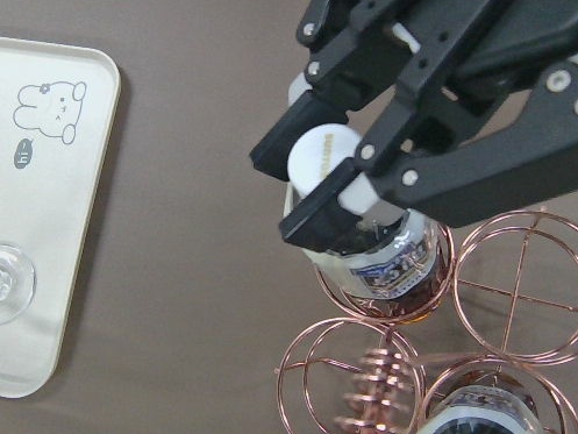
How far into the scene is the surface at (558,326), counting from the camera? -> 43.1 cm.
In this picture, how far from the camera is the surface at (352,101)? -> 21.9 cm.
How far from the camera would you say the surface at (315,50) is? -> 20.5 cm.
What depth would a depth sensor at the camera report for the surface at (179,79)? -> 49.0 cm.
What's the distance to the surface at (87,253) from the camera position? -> 47.3 cm.
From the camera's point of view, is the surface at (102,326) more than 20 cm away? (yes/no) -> Yes.
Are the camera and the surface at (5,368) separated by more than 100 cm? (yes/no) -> No.
